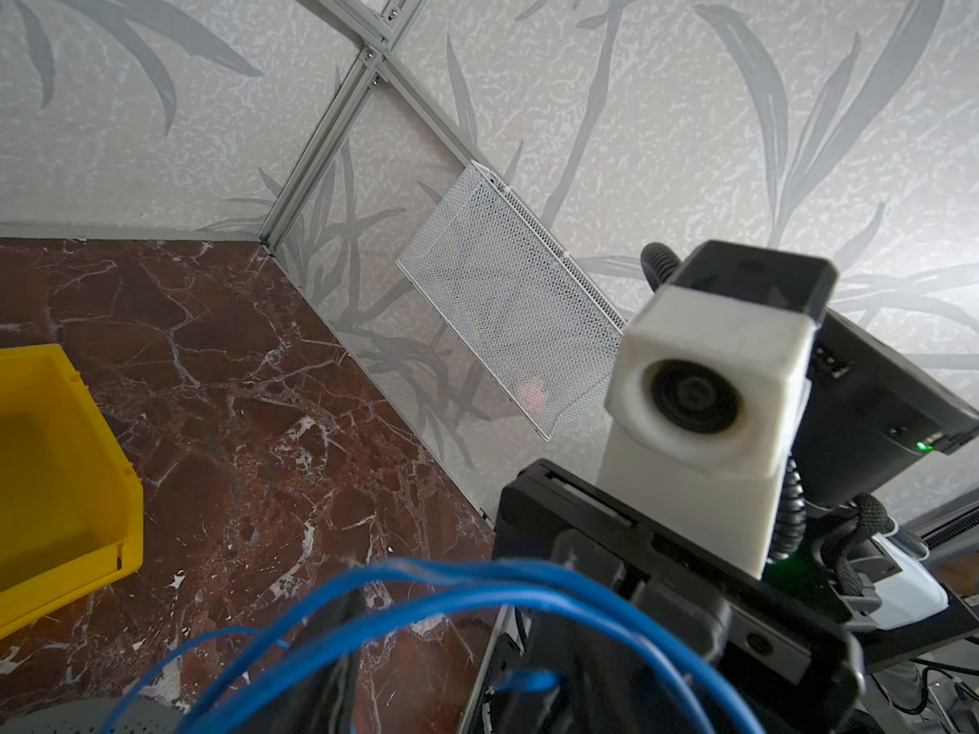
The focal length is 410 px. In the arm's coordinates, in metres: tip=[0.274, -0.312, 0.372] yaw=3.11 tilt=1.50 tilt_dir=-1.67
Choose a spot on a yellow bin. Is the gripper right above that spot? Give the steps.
Yellow bin: pixel (8, 487)
Where the gripper would land: below the picture
Error right in the picture ≈ -0.169 m
Error up in the picture ≈ 0.179 m
Picture right, in the arm's axes = (cos(yaw), sin(yaw)) = (cos(3.11), sin(3.11)) = (-1.000, 0.032)
Picture up, in the arm's axes = (-sin(yaw), cos(yaw)) = (-0.032, -1.000)
Move = error right * picture right + error up * picture up = -0.169 * (-1.000, 0.032) + 0.179 * (-0.032, -1.000) = (0.163, -0.184) m
Target = tip + move = (0.274, -0.312) + (0.163, -0.184) = (0.437, -0.496) m
Length of the move = sqrt(0.163^2 + (-0.184)^2) = 0.246 m
Lined up (within 0.02 m)? 0.246 >= 0.02, so no
